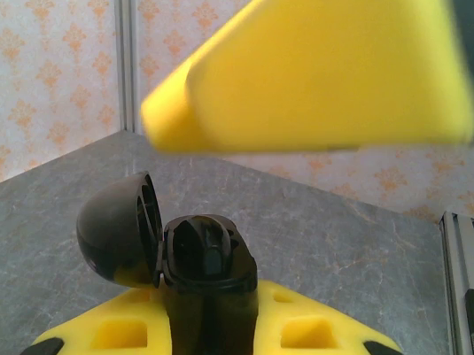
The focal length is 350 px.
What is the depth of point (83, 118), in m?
0.790
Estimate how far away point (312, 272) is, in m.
0.472
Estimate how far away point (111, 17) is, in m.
0.777
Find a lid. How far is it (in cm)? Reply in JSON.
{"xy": [118, 225], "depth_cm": 6.6}
